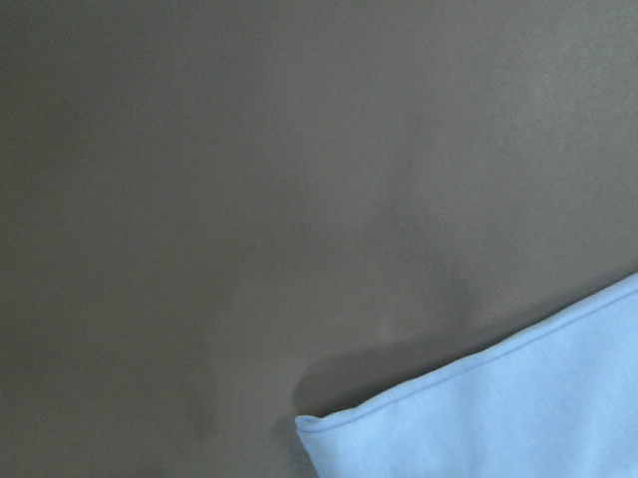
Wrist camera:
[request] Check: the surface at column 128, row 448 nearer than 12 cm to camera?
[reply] no
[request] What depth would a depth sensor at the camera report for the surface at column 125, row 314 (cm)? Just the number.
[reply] 16.0
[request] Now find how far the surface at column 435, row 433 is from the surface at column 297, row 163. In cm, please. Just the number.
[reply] 11.3
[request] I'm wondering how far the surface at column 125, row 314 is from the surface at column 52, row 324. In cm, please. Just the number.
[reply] 2.4
